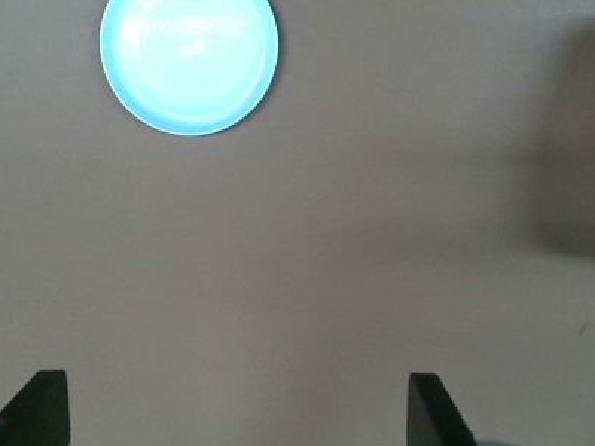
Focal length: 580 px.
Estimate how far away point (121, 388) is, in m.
0.69
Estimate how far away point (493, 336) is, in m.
0.65
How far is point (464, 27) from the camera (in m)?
0.59
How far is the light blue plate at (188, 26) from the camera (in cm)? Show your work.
Actual size ≈ 18.2 cm
Edge pixels: (100, 43), (277, 43)
Apparent size = 277 - 100 = 177 px
Distance = focal length × actual size / apparent size = 580 × 18.2 / 177 = 59.6 cm
